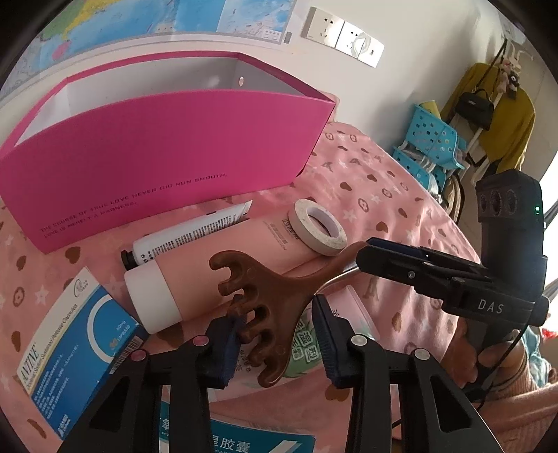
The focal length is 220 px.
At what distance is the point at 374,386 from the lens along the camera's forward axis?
0.051m

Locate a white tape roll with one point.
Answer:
(319, 226)

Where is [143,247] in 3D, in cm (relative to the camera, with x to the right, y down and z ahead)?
(-9.0, 0.1, 12.2)

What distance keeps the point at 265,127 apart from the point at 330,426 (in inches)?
8.77

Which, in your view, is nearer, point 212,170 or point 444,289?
point 444,289

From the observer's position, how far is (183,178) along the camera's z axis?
5.95 inches

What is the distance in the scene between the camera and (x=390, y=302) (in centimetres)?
17.2

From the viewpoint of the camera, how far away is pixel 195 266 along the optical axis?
0.119 metres

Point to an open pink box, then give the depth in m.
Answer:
(167, 146), 0.119 m

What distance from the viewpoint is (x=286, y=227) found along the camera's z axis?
0.172 meters

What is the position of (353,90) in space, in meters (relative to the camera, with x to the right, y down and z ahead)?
(0.198, -0.421, 0.448)

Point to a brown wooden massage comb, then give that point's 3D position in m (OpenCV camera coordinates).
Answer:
(275, 289), at (-0.002, 0.022, 0.106)

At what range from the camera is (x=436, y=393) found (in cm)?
4.6

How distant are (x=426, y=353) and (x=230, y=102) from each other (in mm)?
172

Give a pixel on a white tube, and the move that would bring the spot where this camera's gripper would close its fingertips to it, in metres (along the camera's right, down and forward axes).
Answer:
(188, 237), offset (-0.061, -0.040, 0.005)

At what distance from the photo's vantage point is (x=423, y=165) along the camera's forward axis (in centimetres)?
67.5

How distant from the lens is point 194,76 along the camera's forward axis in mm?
244

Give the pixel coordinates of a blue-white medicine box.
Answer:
[76, 334]

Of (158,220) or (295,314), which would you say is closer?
(295,314)

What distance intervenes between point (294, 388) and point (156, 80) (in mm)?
410

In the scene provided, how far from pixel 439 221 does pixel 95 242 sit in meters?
0.463

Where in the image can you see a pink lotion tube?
(223, 275)

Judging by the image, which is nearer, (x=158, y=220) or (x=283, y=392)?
(x=283, y=392)
